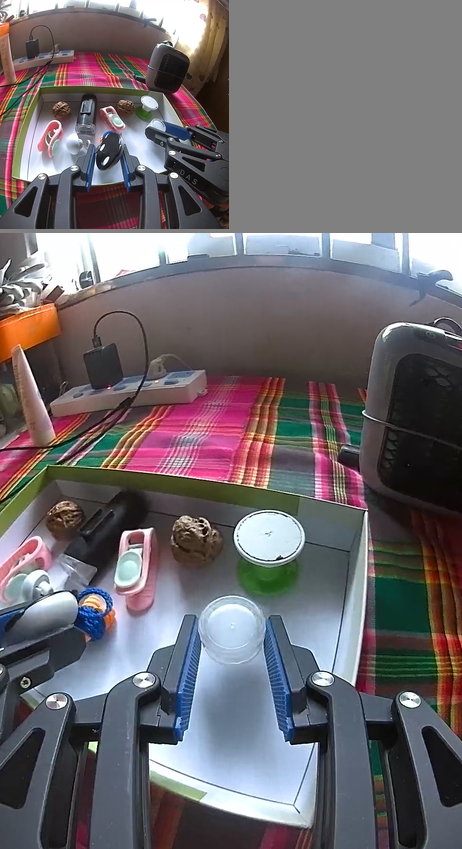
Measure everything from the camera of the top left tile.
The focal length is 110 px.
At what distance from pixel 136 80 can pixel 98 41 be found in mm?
310

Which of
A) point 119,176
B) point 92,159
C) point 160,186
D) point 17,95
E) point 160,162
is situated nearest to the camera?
point 160,186

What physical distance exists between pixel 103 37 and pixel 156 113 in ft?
1.400

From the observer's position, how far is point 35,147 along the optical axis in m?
0.115

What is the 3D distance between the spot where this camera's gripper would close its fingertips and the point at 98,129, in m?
0.041

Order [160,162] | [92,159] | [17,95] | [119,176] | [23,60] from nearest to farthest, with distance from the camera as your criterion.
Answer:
[92,159] < [119,176] < [160,162] < [17,95] < [23,60]

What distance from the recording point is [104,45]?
0.441m

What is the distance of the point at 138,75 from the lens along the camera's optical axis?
1.024ft

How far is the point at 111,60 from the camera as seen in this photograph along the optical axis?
14.67 inches

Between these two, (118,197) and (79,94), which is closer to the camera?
(118,197)

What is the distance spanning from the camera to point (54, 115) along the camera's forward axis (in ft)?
0.464

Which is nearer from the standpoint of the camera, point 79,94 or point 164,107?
point 79,94

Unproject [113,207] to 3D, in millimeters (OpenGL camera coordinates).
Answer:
(1, -109, -93)

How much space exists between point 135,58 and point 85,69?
30.3cm

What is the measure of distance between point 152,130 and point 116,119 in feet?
0.175

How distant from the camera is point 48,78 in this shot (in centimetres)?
22.5

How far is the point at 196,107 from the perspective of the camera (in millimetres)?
306

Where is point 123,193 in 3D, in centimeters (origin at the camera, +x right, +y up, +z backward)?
(1.3, -9.7, -10.7)

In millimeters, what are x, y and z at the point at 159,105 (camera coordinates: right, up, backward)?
(98, 19, -225)

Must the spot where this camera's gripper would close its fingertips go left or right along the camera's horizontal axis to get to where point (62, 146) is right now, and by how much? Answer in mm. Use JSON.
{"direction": "left", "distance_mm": 60}

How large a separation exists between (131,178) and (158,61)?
9.79 inches

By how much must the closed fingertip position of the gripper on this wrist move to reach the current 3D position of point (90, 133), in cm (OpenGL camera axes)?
(-2.4, 1.4, -2.0)

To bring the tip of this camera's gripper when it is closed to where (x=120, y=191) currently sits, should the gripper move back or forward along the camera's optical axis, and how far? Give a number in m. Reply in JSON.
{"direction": "back", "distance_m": 0.020}

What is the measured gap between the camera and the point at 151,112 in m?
0.215

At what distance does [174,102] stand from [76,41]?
45.9cm

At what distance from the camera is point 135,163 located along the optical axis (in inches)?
3.38
